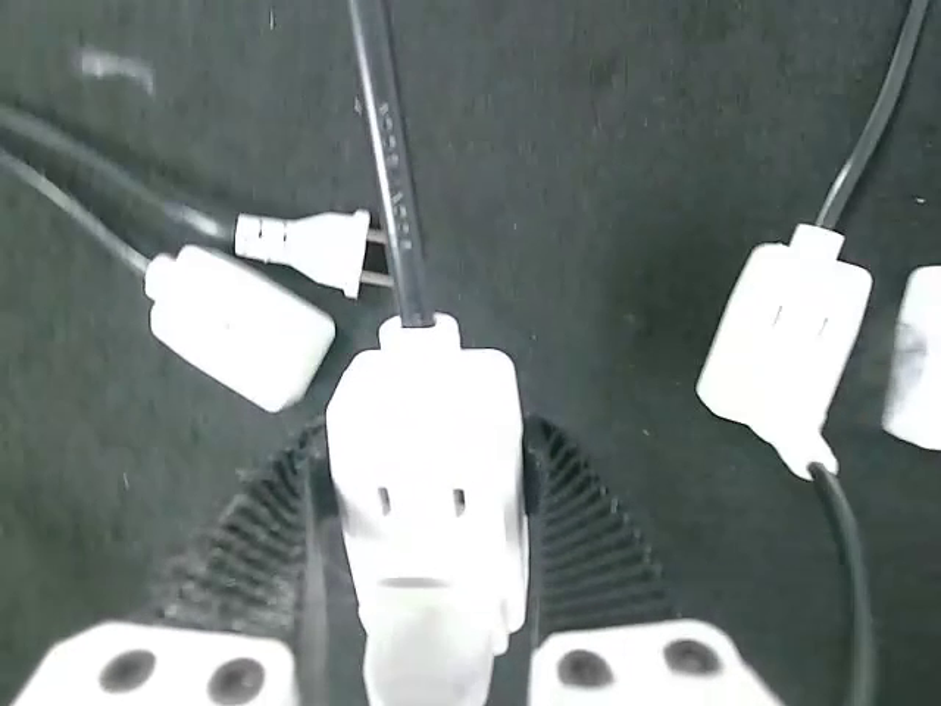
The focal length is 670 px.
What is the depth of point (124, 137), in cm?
20.6
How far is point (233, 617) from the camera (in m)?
0.082
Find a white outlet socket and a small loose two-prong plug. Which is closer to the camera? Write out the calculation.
White outlet socket: pixel (424, 500), depth ≈ 11.2 cm
Small loose two-prong plug: pixel (312, 247), depth ≈ 18.7 cm
Compare the depths: 11.2 < 18.7
Answer: white outlet socket
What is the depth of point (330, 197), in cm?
20.1
